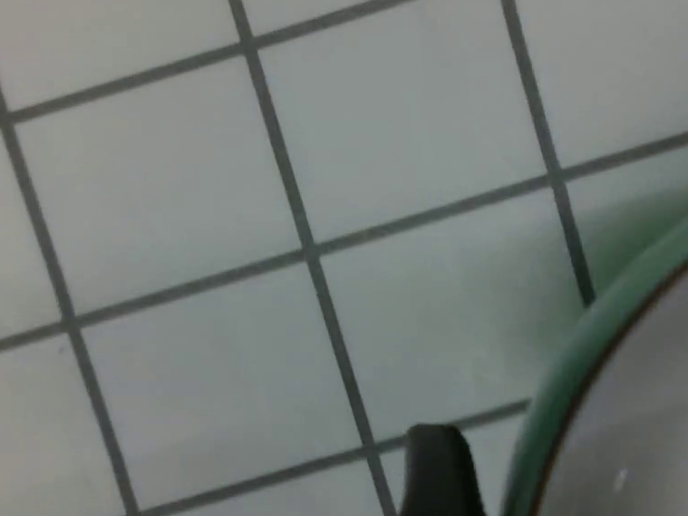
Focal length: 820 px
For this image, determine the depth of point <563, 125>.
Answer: Roughly 14.6 cm
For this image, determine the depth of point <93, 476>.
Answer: Roughly 14.8 cm
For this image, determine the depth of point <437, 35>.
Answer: Roughly 14.4 cm
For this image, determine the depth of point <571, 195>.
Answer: Roughly 14.7 cm
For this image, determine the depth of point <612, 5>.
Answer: Roughly 14.5 cm
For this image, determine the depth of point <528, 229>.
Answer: Roughly 14.7 cm
